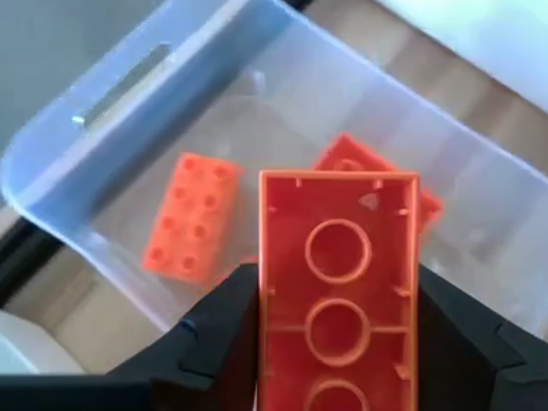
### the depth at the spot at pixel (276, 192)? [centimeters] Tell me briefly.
The distance from the camera to the spot at pixel (276, 192) is 9.1cm.

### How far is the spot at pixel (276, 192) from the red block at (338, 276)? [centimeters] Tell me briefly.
The distance of the spot at pixel (276, 192) from the red block at (338, 276) is about 2.0cm.

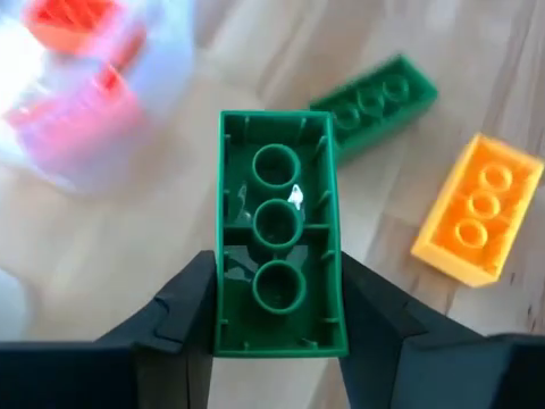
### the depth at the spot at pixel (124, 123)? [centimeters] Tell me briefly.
The distance from the camera to the spot at pixel (124, 123) is 18.4cm.

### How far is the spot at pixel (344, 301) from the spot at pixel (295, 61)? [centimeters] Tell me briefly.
The distance of the spot at pixel (344, 301) from the spot at pixel (295, 61) is about 18.5cm.

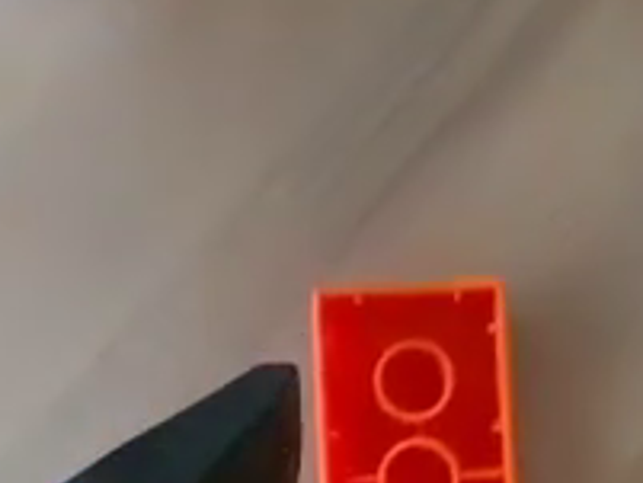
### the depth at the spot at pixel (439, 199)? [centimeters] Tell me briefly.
The distance from the camera to the spot at pixel (439, 199) is 19.3cm.

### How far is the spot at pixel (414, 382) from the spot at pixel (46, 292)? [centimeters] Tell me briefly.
The distance of the spot at pixel (414, 382) from the spot at pixel (46, 292) is about 7.7cm.

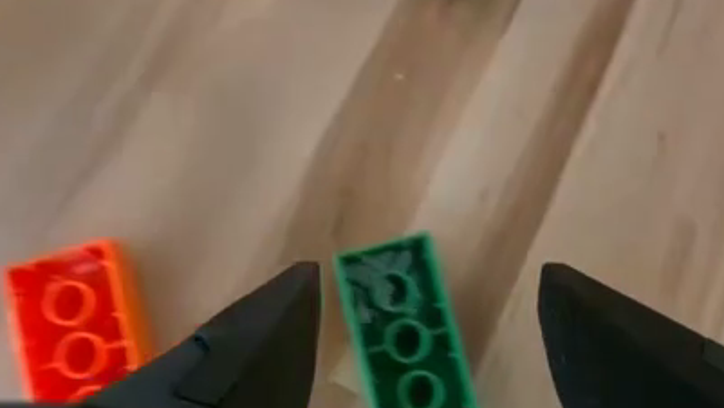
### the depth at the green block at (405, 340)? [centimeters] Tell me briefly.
The distance from the camera to the green block at (405, 340) is 19.0cm.

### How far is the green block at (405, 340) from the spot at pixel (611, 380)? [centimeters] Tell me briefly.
The distance of the green block at (405, 340) from the spot at pixel (611, 380) is about 11.4cm.

